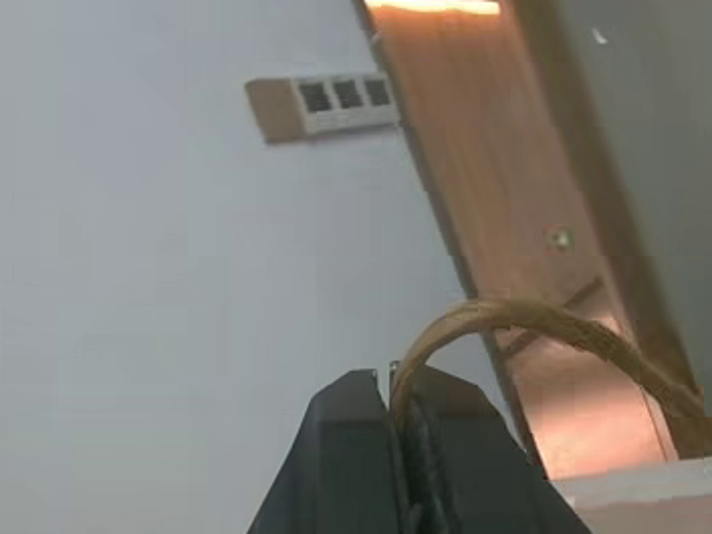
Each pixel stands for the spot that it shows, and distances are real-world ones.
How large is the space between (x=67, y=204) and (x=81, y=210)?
1.5cm

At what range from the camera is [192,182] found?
37.20 inches

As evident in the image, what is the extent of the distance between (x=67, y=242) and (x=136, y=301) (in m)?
0.092

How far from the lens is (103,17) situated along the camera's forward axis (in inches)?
36.38

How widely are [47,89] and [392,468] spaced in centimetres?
86.3

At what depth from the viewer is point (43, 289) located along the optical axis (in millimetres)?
775

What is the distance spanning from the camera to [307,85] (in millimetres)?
1181

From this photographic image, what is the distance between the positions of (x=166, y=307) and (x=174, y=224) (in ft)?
0.330

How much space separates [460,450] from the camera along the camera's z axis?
7.3cm

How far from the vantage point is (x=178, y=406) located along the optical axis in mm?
834

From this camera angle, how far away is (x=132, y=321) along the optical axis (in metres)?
0.827

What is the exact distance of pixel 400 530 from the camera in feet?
0.213

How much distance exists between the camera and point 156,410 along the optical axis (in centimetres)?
81.2

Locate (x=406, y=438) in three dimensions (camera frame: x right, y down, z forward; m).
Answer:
(0.005, 0.017, 0.079)

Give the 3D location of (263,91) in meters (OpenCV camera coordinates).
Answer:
(-0.126, -0.234, 1.097)

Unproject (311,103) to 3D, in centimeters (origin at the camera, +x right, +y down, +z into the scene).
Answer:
(-6.5, -23.3, 117.6)
